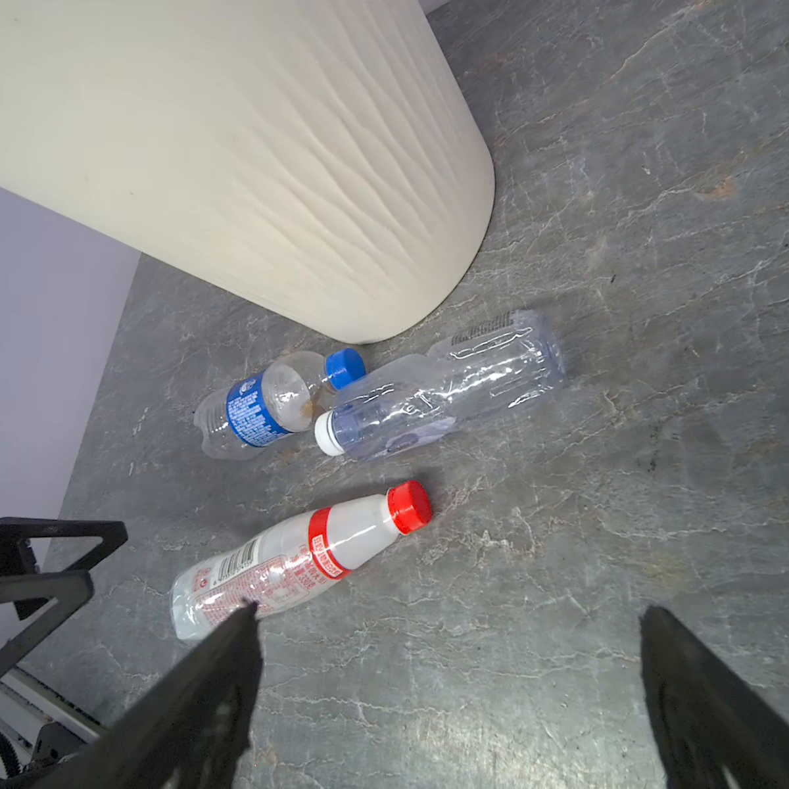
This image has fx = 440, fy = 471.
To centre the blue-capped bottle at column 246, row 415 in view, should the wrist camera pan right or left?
left

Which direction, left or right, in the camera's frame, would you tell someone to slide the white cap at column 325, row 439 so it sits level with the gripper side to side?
right

